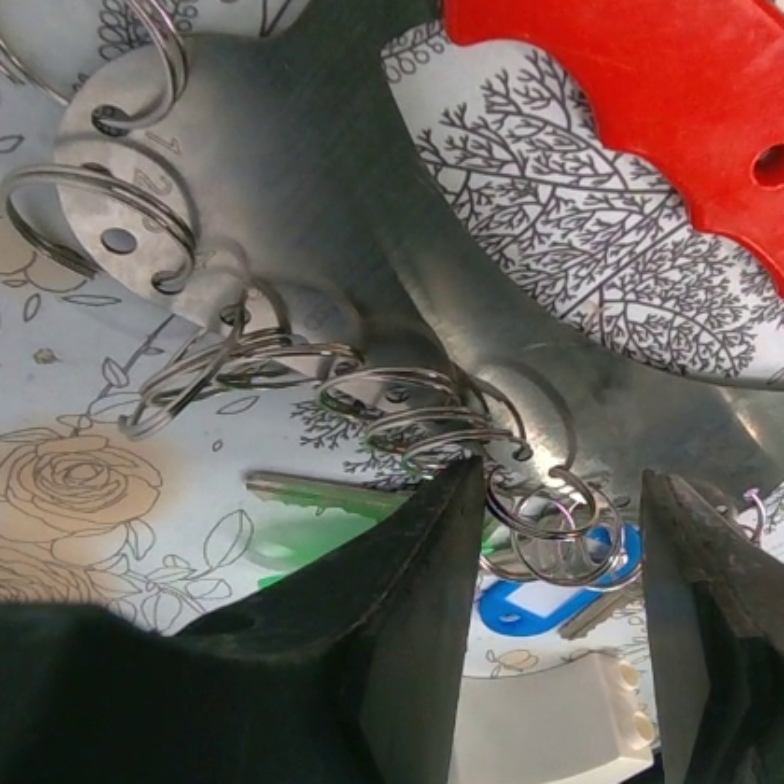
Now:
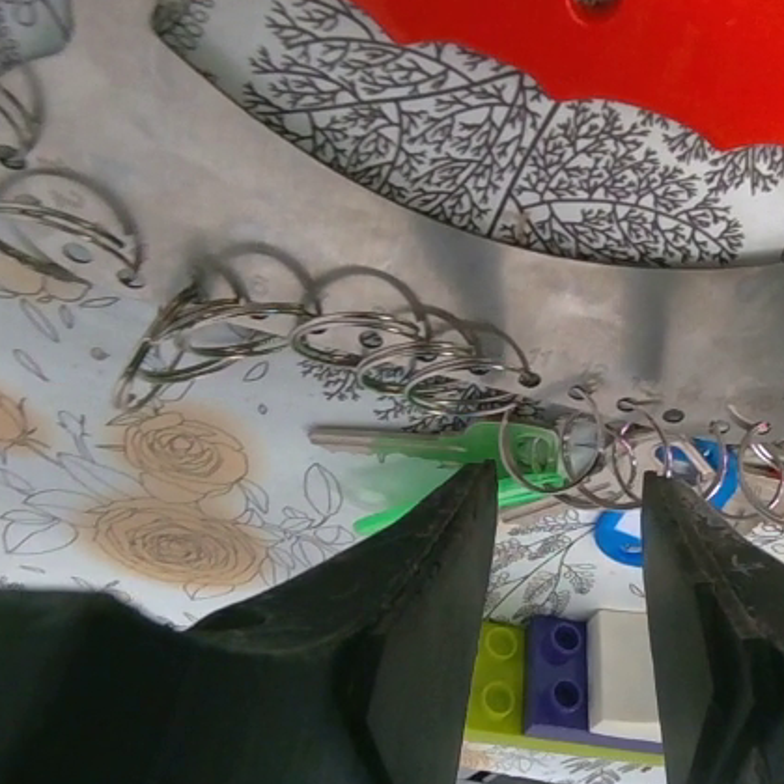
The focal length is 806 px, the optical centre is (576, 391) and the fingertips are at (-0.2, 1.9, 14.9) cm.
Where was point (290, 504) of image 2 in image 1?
[177, 552]
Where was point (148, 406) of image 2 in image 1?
[70, 424]
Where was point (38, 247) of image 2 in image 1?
[69, 223]
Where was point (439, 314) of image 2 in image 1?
[474, 382]
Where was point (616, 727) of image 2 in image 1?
out of view
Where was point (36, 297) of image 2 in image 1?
[4, 278]
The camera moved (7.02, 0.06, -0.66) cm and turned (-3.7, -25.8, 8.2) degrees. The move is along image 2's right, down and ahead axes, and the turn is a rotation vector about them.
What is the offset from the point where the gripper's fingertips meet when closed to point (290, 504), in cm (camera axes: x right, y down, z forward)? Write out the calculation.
In image 1: (177, 552)
Lens distortion: small
Without the rotation = (177, 552) rotated by (3.7, 25.8, -8.2) degrees = (589, 509)
Parallax in x = 589 - 290 = 299 px
Pixels from centre = 589 - 576 = 13 px
Depth = (focal length * move right - pixels from centre * move ahead) / parallax = (806 * 7.02 - 13 * (-0.66)) / 299 = (5658.12 - (-8.58)) / 299 = 5666.7 / 299 = 19.0 cm
Right of the camera = (x - centre x) * depth / focal length = (290 - 576) * 19.0 / 806 = -6.7 cm
Down from the camera = (y - centre y) * depth / focal length = (504 - 391) * 19.0 / 806 = 2.7 cm
From the fingertips = (right, down, depth) - fingertips = (-6.7, 2.7, 19.0) - (-0.2, 1.9, 14.9) = (-6.5, 0.8, 4.1) cm
Between the fingers? no
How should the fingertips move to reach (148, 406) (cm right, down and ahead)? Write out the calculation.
In image 1: (70, 424)
Lens distortion: small
Without the rotation = (70, 424) rotated by (3.7, 25.8, -8.2) degrees = (491, 408)
Parallax in x = 491 - 148 = 343 px
Pixels from centre = 491 - 576 = -85 px
Depth = (focal length * move right - pixels from centre * move ahead) / parallax = (806 * 7.02 - (-85) * (-0.66)) / 343 = (5658.12 - 56.1) / 343 = 5602.02 / 343 = 16.3 cm
Right of the camera = (x - centre x) * depth / focal length = (148 - 576) * 16.3 / 806 = -8.7 cm
Down from the camera = (y - centre y) * depth / focal length = (406 - 391) * 16.3 / 806 = 0.3 cm
From the fingertips = (right, down, depth) - fingertips = (-8.7, 0.3, 16.3) - (-0.2, 1.9, 14.9) = (-8.5, -1.6, 1.4) cm
Between the fingers? no
